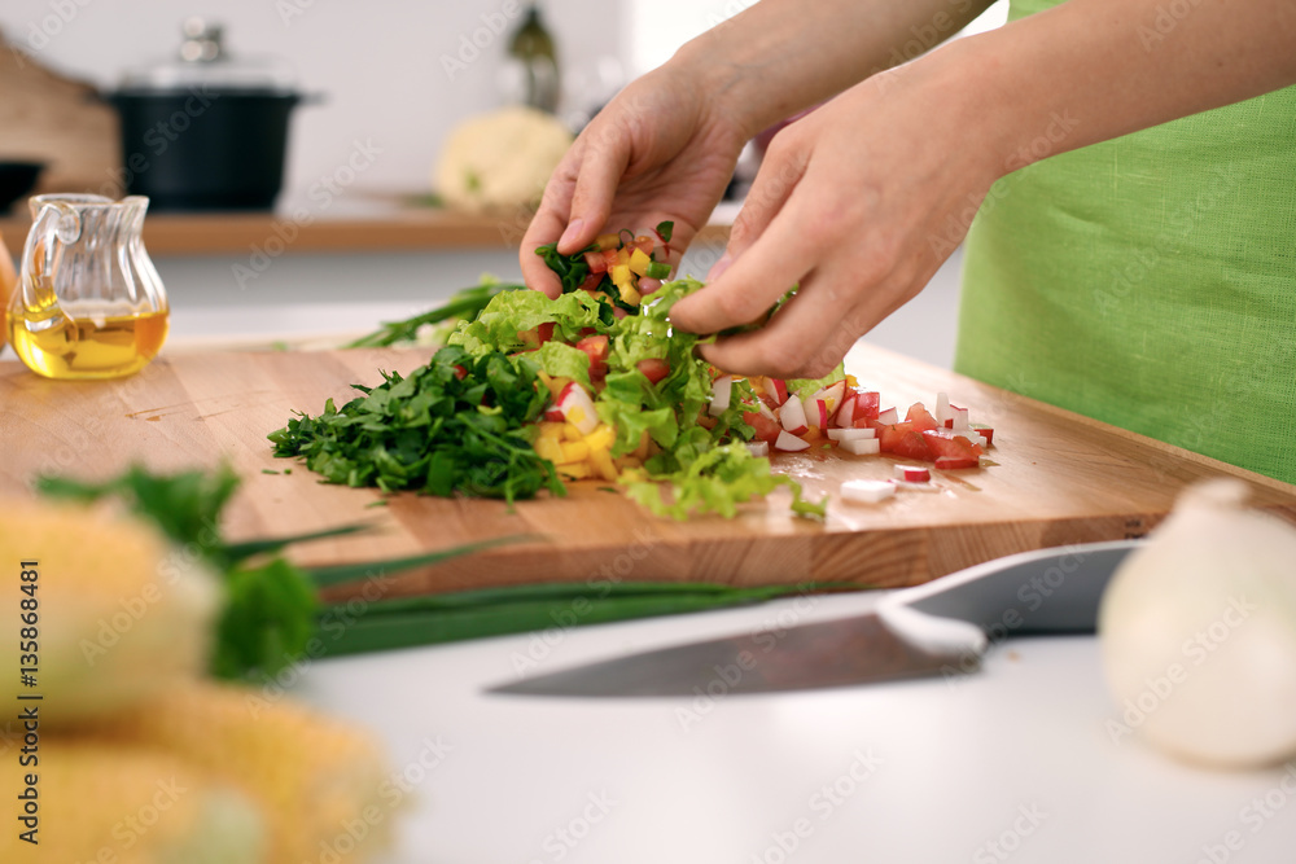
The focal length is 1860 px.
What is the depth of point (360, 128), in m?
2.458
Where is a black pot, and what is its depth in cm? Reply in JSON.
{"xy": [204, 147], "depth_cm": 200.3}
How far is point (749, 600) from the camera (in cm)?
83.7
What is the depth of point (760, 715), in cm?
71.7
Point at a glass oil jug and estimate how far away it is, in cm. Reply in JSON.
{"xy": [87, 289], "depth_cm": 114.2}
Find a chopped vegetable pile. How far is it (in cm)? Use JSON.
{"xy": [601, 399], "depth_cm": 97.3}
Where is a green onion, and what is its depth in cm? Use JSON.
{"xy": [519, 610], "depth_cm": 79.2}
